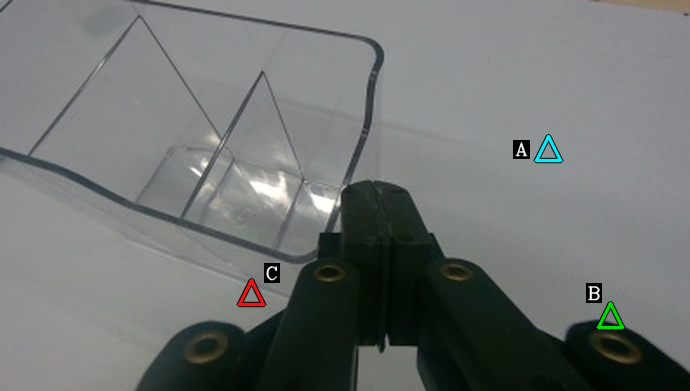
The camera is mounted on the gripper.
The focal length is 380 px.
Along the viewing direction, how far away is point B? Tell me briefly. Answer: Point B sits 16.0 centimetres from the camera.
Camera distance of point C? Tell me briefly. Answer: The estimated depth of point C from the camera is 17.8 centimetres.
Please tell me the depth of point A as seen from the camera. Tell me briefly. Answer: Point A is at a depth of 19.5 centimetres.
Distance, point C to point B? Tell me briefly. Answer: The vector from point C to point B has a length of 15.7 centimetres.
